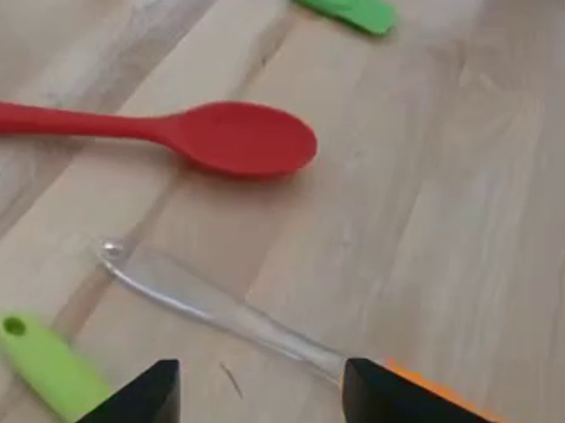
### To close the gap between the cream knife handle at x=154, y=274 and the red spoon at x=240, y=138 by moving only the red spoon at x=240, y=138, which way should the arm slide it in the image, right or left?
[1] left
[2] right
[1]

### For 'the gripper does not have the lime-green utensil at x=55, y=369 on its ___ side' to be accurate in the camera view, which word goes in the blank, left or right?
[1] left
[2] right
[2]

### Along the image's horizontal, which way should someone push the cream knife handle at x=154, y=274 to move it toward the red spoon at x=240, y=138, right or left?
[1] right
[2] left
[1]

### Cropping away the lower part of the picture bit by bit, which of the red spoon at x=240, y=138 or the lime-green utensil at x=55, y=369 is the last to remain?
[1] the red spoon
[2] the lime-green utensil
[1]

### If the photo were rotated 90 degrees clockwise, which would be further left: the red spoon at x=240, y=138 or the cream knife handle at x=154, y=274?
[1] the cream knife handle
[2] the red spoon
[1]

